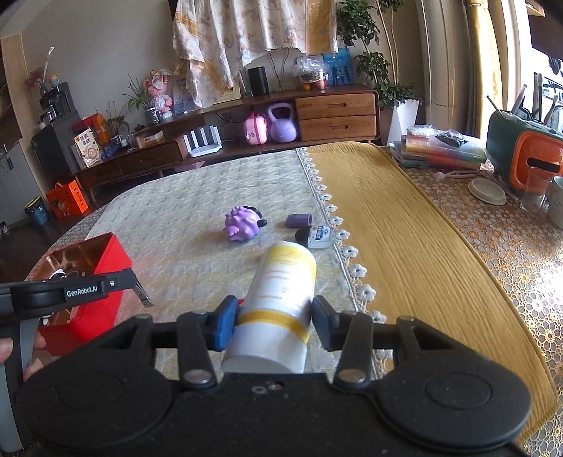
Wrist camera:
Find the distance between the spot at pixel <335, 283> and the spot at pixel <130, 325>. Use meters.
0.240 m.
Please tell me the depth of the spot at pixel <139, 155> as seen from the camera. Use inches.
67.0 in.
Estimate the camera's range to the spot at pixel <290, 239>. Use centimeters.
36.1 cm.
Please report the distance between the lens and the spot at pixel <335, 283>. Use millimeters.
286 mm.
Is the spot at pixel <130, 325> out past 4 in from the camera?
No.
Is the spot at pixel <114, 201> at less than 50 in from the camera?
Yes.
